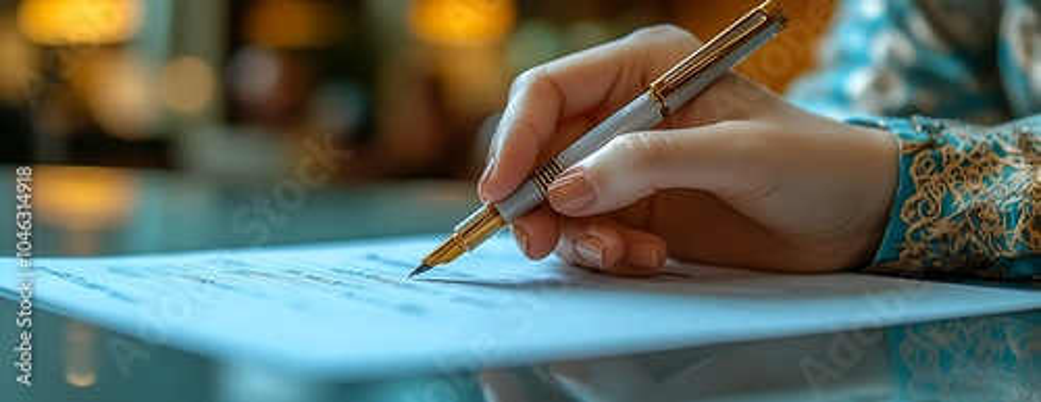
Depth estimate for the pen barrel, please. No need to be exact. 22 inches.
Camera-to-spot at (875, 263) range? No need to be exact. 24 inches.
Give an estimate of the distance between the spot at (890, 190) and the spot at (536, 190). No need to be exact. 5 inches.
Estimate how far from the lens the spot at (536, 190) is. No need to be exact. 22 inches.
From this vantage point, how far off is the spot at (865, 215)? No need to be exact. 24 inches.
